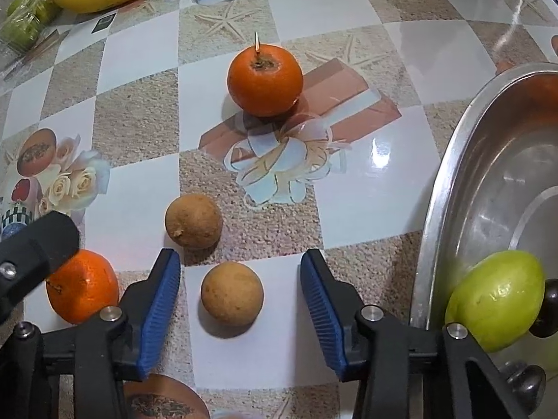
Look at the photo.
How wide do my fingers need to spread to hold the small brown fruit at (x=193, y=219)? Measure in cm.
About 2.5 cm

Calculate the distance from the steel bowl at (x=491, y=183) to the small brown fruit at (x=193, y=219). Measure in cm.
About 14.1 cm

